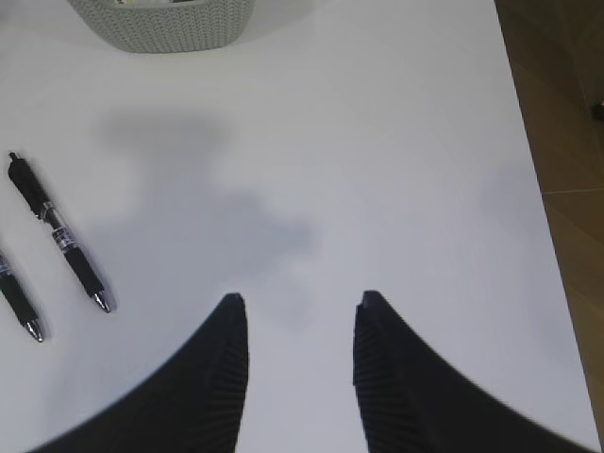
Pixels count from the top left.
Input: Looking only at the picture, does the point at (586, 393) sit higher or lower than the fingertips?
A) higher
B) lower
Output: B
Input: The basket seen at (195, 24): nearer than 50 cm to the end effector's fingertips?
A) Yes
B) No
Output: A
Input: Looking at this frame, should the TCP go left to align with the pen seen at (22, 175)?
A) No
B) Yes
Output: B
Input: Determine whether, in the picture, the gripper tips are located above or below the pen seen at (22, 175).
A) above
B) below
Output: B
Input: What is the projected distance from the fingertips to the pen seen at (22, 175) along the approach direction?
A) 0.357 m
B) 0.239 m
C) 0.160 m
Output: B
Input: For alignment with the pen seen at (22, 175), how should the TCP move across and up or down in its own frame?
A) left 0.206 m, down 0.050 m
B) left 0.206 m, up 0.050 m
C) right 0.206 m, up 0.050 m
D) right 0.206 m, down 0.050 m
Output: A
